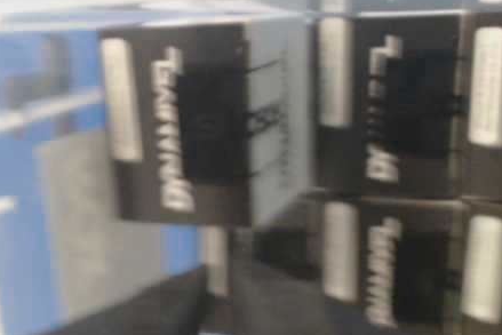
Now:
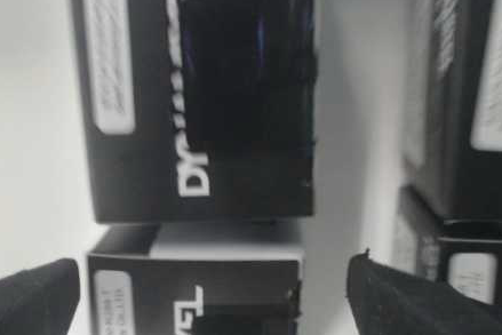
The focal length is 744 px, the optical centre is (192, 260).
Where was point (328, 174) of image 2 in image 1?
out of view
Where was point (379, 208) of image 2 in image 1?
out of view
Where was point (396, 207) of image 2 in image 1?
out of view
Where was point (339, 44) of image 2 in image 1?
out of view
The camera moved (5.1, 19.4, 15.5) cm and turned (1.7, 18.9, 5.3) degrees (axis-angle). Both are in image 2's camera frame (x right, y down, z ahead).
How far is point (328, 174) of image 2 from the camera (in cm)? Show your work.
Match in image 1: out of view, so can't triangulate
Depth: about 19.8 cm
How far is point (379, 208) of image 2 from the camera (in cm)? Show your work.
Match in image 1: out of view, so can't triangulate
Depth: about 19.8 cm
